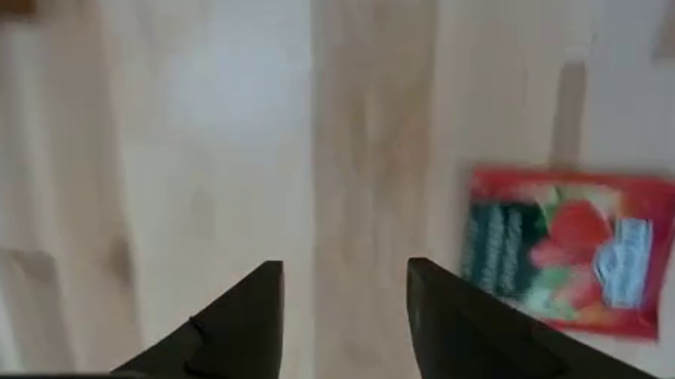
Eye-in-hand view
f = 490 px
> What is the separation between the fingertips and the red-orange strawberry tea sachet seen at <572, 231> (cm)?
The fingertips are 11.8 cm from the red-orange strawberry tea sachet seen at <572, 231>.
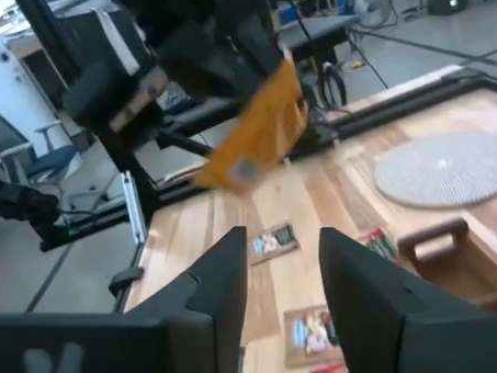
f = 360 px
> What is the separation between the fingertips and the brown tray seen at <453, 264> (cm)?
The fingertips are 33.1 cm from the brown tray seen at <453, 264>.
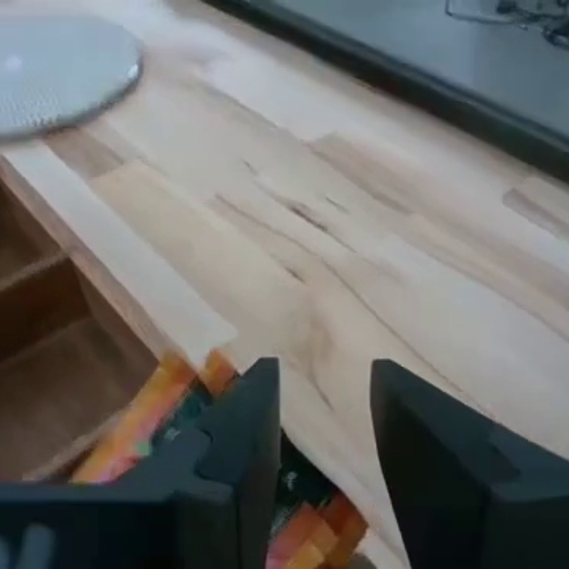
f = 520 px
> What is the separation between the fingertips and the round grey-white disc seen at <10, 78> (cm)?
The fingertips are 38.2 cm from the round grey-white disc seen at <10, 78>.
